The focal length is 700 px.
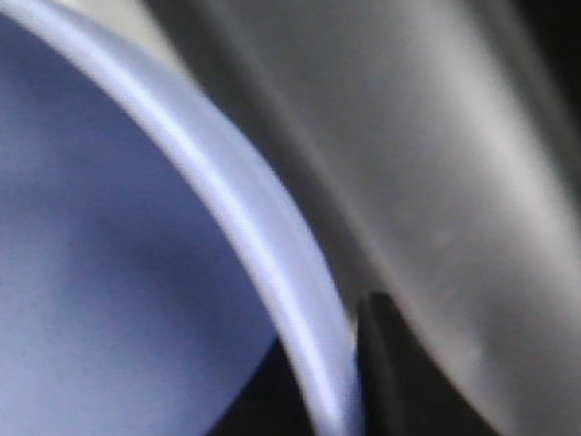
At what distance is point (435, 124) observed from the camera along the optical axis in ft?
0.837

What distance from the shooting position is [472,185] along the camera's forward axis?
263 mm

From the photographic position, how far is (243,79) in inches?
9.32

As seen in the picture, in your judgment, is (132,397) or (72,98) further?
(132,397)

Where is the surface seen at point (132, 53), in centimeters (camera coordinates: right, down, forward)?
(-2.5, -2.6, 11.0)

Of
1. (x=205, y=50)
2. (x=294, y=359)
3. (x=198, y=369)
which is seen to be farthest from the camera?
(x=205, y=50)

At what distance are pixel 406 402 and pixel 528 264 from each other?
20.5 centimetres

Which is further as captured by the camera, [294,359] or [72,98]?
[72,98]

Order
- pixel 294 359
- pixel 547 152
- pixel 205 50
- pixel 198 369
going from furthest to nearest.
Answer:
pixel 547 152 → pixel 205 50 → pixel 198 369 → pixel 294 359

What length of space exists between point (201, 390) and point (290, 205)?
0.173 ft

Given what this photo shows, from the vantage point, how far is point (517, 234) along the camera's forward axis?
269 millimetres

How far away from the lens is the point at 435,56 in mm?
248

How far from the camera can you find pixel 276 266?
9.7 centimetres

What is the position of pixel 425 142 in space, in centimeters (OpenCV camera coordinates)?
(5.0, -2.8, 25.7)

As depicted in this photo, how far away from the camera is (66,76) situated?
0.454ft

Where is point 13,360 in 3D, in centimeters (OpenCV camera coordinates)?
(-6.2, 3.2, 16.9)

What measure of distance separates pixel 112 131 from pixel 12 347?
0.058 meters

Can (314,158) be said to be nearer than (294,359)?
No

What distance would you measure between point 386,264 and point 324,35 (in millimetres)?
89

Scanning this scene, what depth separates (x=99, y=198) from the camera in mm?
159

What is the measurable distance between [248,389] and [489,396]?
210mm

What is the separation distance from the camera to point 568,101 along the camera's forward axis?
0.250 metres
